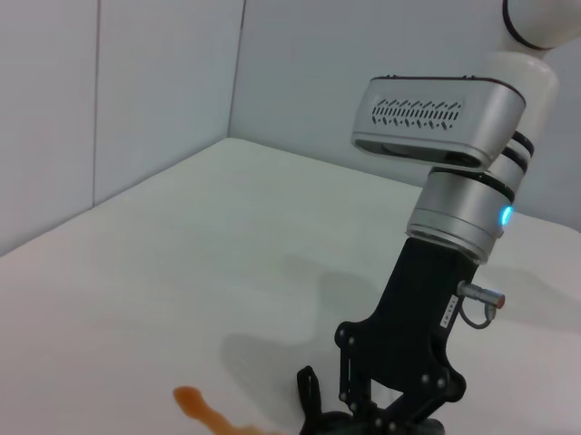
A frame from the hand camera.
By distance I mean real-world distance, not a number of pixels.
* **Euclidean point (203, 19)–point (97, 234):** 350 millimeters
* **point (351, 80) vs point (203, 19) farther:** Point (351, 80)
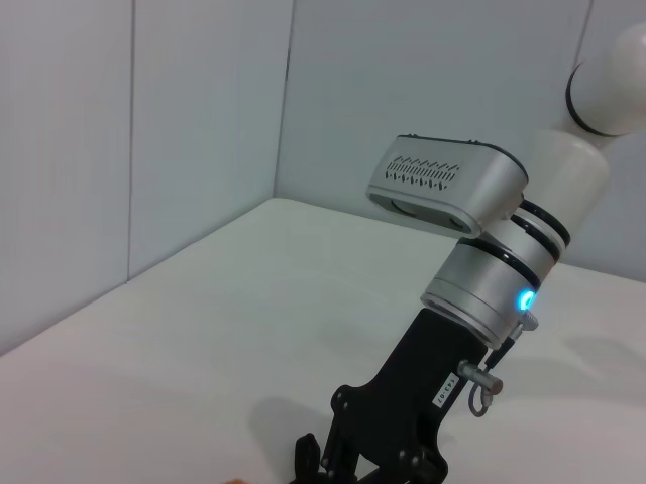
* **Euclidean point (137, 127)–point (246, 144):** 259 millimeters
* **point (246, 144) vs point (449, 145) farther:** Point (246, 144)
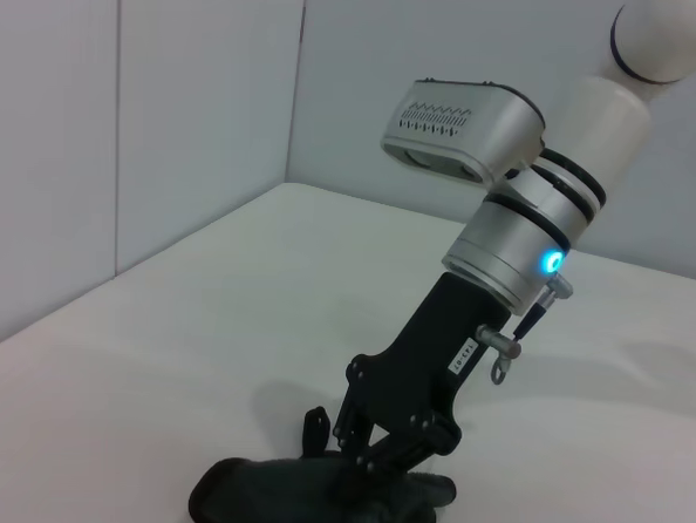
* **Euclidean point (657, 296)–point (527, 432):** 359 millimeters
* **point (34, 434) vs point (527, 432) farther:** Point (527, 432)
